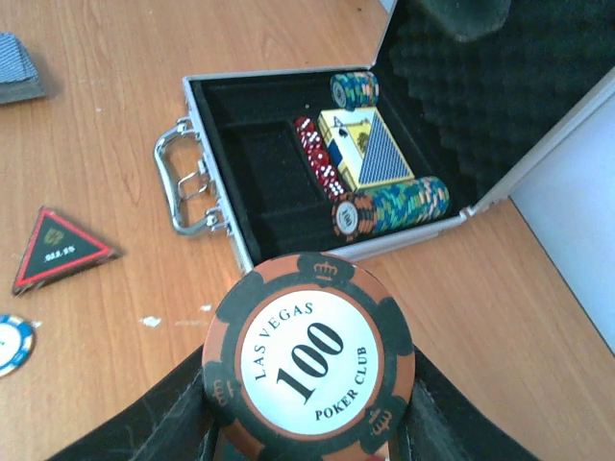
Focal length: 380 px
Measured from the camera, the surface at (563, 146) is 0.371 m away.
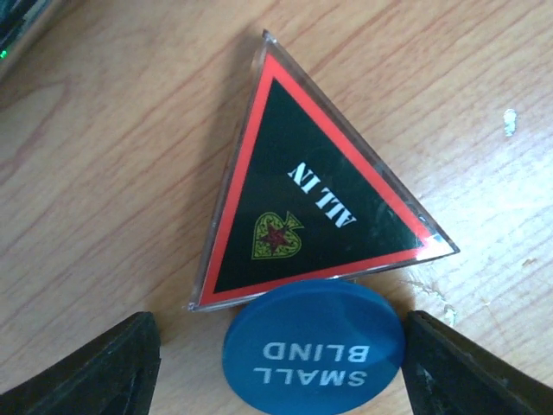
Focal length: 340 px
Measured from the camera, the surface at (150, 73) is 0.081 m away.
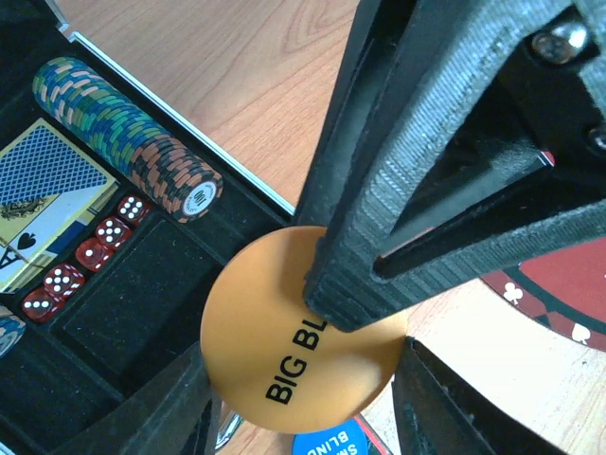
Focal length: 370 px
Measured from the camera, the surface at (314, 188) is 0.091 m away.
